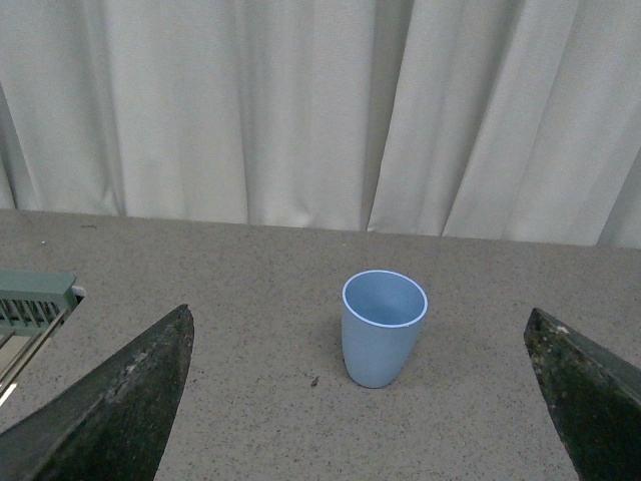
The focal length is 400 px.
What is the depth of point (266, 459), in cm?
34.6
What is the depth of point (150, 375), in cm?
7.8
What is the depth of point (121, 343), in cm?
44.6
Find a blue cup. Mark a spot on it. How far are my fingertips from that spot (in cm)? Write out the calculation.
Where the fingertips would meet: at (354, 330), depth: about 10.2 cm
Blue cup: at (381, 327), depth: about 34.3 cm
Ahead = object depth - fingertip depth = 34.3 - 10.2 = 24.1 cm
Right of the fingertips: about 4.4 cm
Down from the fingertips: about 4.8 cm
Straight-line distance = sqrt(ahead^2 + right^2 + down^2) = sqrt(24.1^2 + 4.4^2 + 4.8^2) = 25.0 cm
